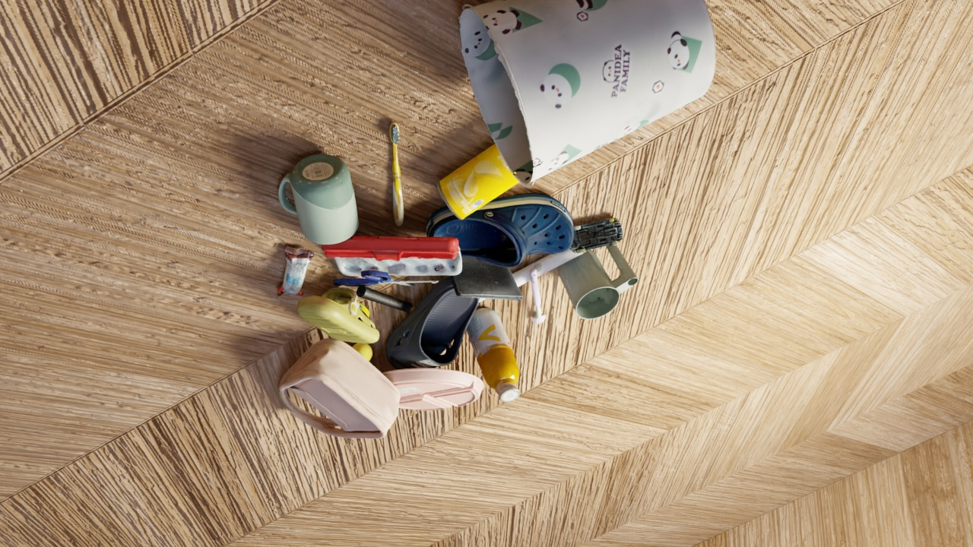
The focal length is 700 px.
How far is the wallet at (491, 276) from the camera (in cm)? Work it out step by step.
Opposite edges: (452, 280), (519, 288)
Real span parallel to the image plane ~ 11.4 cm
Span in pixels = sqrt((519 - 452)**2 + (288 - 280)**2) = 67 px
Depth = focal length * real span / span in pixels = 700 * 11.4 / 67 = 119.1 cm
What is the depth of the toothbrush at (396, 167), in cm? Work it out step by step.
Opposite edges: (394, 122), (399, 226)
Real span parallel to the image plane ~ 15.3 cm
Span in pixels = sqrt((399 - 394)**2 + (226 - 122)**2) = 104 px
Depth = focal length * real span / span in pixels = 700 * 15.3 / 104 = 103.0 cm
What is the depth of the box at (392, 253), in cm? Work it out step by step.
Opposite edges: (325, 256), (461, 256)
Real span parallel to the image plane ~ 20.8 cm
Span in pixels = 461 - 325 = 136 px
Depth = focal length * real span / span in pixels = 700 * 20.8 / 136 = 107.1 cm
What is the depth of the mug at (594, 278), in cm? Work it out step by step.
Opposite edges: (570, 300), (630, 266)
Real span parallel to the image plane ~ 12.4 cm
Span in pixels = sqrt((630 - 570)**2 + (300 - 266)**2) = 69 px
Depth = focal length * real span / span in pixels = 700 * 12.4 / 69 = 125.8 cm
